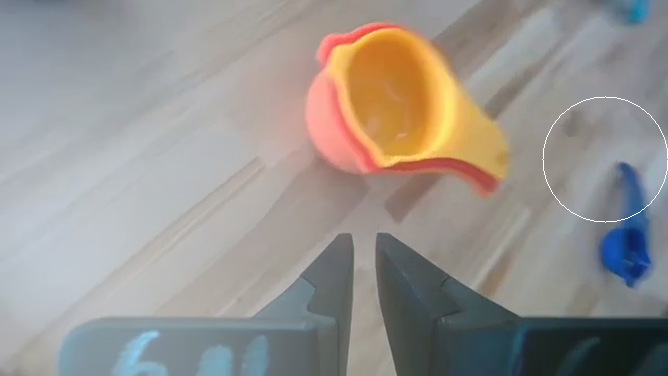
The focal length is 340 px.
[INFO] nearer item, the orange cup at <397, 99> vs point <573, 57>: orange cup at <397, 99>
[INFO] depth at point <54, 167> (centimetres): 16.8
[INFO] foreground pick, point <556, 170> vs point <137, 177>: point <137, 177>
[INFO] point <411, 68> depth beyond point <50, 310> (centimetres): 4.2
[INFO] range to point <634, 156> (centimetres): 37.7
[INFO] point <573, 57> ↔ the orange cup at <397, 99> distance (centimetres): 25.2
